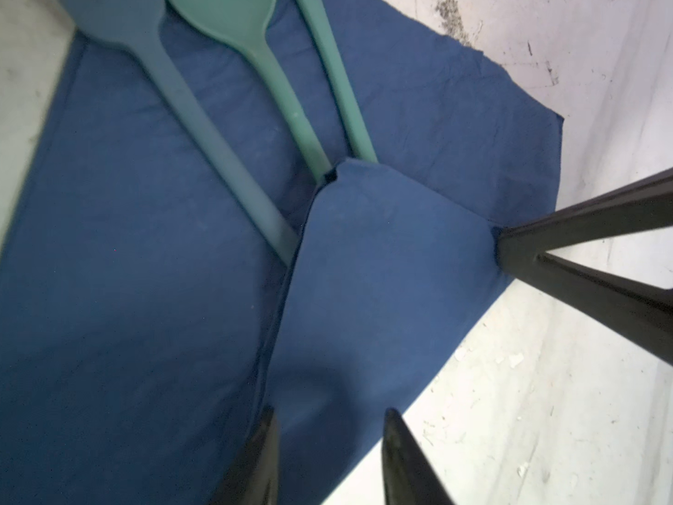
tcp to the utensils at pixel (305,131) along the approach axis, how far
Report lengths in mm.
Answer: 45
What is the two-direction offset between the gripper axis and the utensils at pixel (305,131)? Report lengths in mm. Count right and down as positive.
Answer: (-8, -74)
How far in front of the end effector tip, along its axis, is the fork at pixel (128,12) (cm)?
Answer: 3.5
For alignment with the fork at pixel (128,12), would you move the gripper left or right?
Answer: left
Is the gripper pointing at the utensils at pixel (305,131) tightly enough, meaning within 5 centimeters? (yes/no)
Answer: no
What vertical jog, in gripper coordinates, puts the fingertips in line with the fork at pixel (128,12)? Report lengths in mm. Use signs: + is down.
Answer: -103
